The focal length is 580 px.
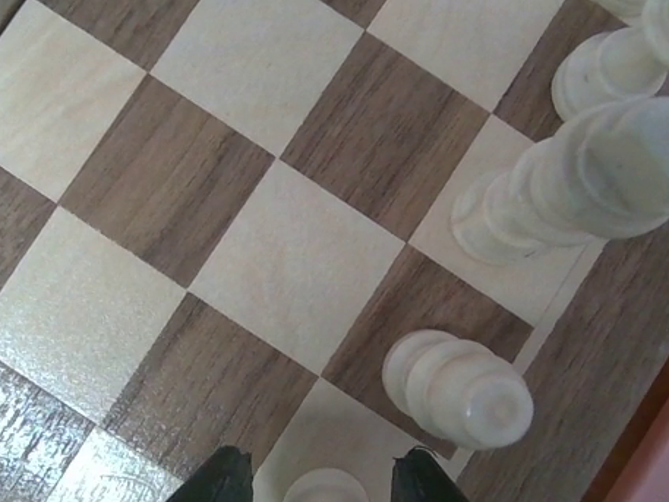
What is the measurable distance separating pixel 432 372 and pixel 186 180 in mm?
60

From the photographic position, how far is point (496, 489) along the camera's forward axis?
0.356 feet

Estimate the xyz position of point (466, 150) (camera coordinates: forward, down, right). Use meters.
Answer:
(0.114, -0.020, 0.026)

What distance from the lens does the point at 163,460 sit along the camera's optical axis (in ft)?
0.346

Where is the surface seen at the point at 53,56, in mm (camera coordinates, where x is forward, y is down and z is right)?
(110, -37, -54)

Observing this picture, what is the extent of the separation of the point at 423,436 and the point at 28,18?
11.1cm

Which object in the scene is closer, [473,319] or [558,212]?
[558,212]

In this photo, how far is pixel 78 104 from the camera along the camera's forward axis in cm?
11.0

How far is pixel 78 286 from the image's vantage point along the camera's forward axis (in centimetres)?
10.7

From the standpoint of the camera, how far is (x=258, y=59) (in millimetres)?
113

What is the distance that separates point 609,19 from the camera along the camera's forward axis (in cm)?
11.7

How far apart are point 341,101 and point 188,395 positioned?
6.4cm

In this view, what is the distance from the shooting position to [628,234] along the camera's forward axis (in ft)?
0.228

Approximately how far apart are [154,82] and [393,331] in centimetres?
6.6

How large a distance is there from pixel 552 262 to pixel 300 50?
6.4 cm

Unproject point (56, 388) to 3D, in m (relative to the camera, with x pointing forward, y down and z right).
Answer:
(0.105, 0.026, -0.053)

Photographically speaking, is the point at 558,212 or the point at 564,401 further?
the point at 564,401

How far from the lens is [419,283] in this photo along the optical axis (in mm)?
111

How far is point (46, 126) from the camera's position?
0.109 metres

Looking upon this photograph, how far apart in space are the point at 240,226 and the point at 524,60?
0.212 ft
